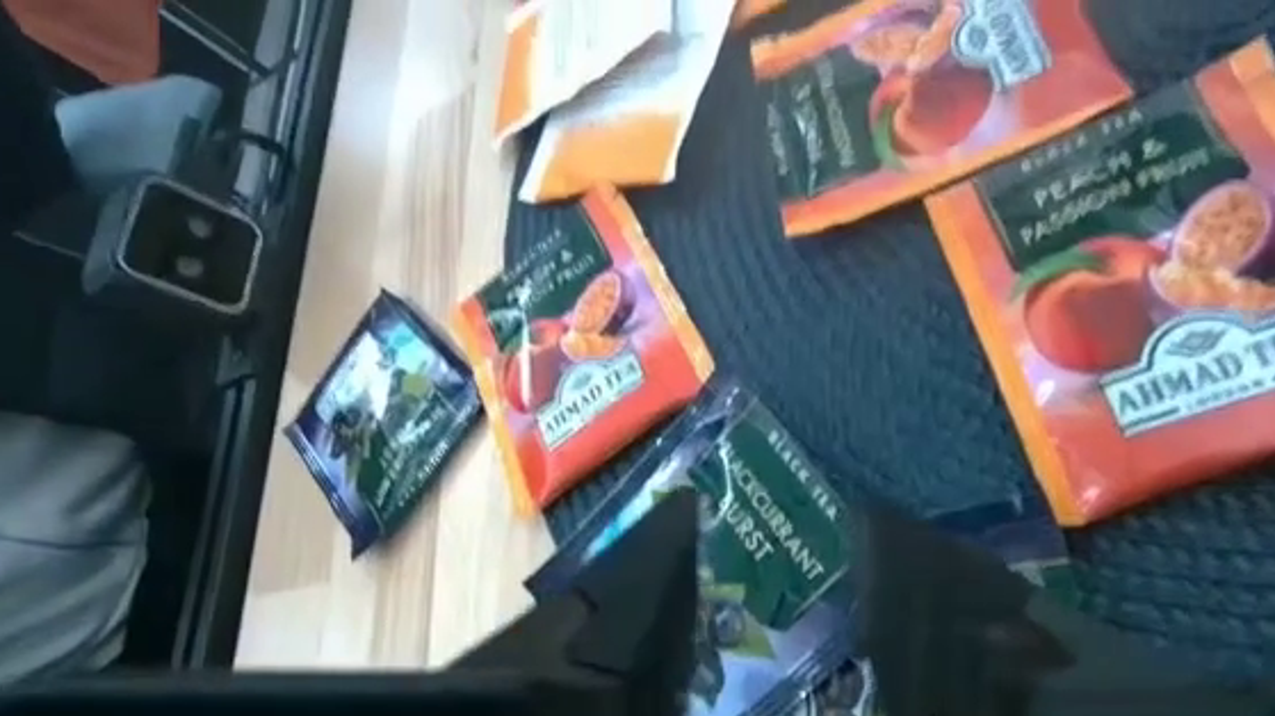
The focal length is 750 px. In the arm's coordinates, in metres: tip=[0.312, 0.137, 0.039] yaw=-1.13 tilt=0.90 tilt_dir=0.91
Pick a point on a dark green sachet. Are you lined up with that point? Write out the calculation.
Dark green sachet: at (769, 598)
Spot straight below the gripper: (877, 581)
Error right in the image ≈ -0.023 m
Error up in the image ≈ -0.001 m
Image right, in the arm's axes = (cos(yaw), sin(yaw)) = (cos(-1.13), sin(-1.13)) = (0.427, -0.904)
Image up, in the arm's axes = (-sin(yaw), cos(yaw)) = (0.904, 0.427)
Move = error right × image right + error up × image up = -0.023 × (0.427, -0.904) + (-0.001) × (0.904, 0.427) = (-0.011, 0.020) m
Target = tip + move = (0.312, 0.137) + (-0.011, 0.020) = (0.301, 0.157) m
Distance to move = √((-0.011)² + 0.020²) = 0.023 m
Lined up (within 0.02 m)? 0.023 ≥ 0.02, so no
